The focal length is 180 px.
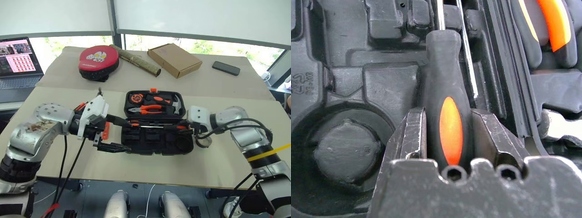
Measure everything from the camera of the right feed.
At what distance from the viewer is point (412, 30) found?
12.5 centimetres

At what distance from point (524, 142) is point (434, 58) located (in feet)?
0.266

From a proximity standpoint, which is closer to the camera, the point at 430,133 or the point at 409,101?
the point at 430,133

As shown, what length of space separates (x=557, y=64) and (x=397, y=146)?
0.150 metres

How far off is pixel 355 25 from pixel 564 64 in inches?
6.44

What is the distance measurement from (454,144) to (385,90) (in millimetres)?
56

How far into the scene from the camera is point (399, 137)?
66mm

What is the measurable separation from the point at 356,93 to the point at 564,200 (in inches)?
4.16

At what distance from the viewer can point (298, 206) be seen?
0.083 m

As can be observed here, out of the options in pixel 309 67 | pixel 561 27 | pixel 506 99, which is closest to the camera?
pixel 309 67

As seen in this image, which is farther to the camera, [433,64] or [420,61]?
[420,61]

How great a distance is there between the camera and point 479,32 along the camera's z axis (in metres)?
0.134

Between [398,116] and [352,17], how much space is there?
0.279 ft

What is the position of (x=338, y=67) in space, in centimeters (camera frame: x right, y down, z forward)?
(-6.1, -2.6, 11.3)

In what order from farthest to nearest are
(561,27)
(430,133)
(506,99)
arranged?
(561,27)
(506,99)
(430,133)

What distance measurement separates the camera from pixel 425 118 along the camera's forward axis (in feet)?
0.271

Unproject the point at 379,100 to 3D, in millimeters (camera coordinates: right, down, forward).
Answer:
(-32, -5, 105)

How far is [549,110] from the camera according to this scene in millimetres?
132

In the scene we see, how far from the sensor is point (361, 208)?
9.0 centimetres

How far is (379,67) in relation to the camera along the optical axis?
0.110 m

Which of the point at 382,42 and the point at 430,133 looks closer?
the point at 430,133

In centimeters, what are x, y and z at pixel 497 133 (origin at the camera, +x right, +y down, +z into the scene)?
(2.4, 0.9, 6.8)

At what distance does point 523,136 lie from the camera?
0.381ft
